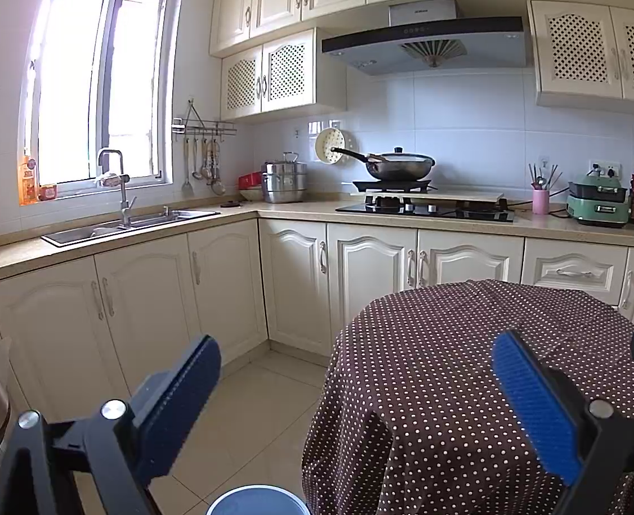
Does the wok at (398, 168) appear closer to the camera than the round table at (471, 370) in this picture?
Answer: No
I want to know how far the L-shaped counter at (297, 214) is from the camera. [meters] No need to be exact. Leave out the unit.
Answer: 1.56
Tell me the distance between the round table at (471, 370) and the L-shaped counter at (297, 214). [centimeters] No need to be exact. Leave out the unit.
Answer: 121
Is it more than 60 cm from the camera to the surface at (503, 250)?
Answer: Yes
